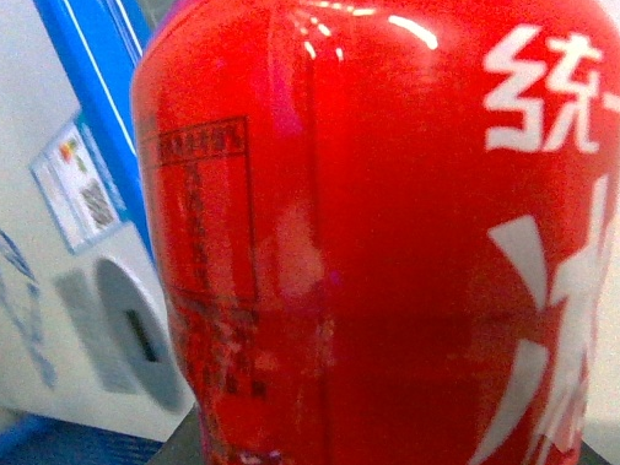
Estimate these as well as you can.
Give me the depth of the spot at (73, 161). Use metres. 0.253
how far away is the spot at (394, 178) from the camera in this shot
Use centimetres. 6.0
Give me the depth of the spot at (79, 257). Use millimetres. 290
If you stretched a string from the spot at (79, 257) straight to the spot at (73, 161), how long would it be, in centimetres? 6.5
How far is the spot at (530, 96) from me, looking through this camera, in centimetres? 6.4
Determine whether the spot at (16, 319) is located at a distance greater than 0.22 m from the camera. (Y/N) Y
